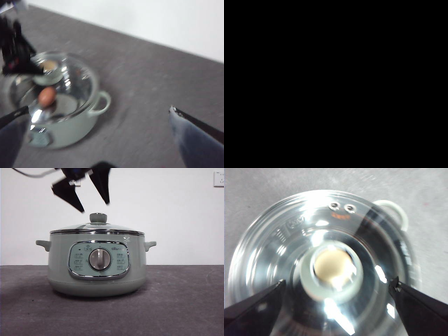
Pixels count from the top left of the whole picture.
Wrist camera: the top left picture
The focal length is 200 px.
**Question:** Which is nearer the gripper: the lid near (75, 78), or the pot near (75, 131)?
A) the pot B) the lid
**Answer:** A

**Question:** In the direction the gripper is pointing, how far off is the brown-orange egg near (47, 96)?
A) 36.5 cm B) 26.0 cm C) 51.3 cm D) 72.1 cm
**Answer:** A

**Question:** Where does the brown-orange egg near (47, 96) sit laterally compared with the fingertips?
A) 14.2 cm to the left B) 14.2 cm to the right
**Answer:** A

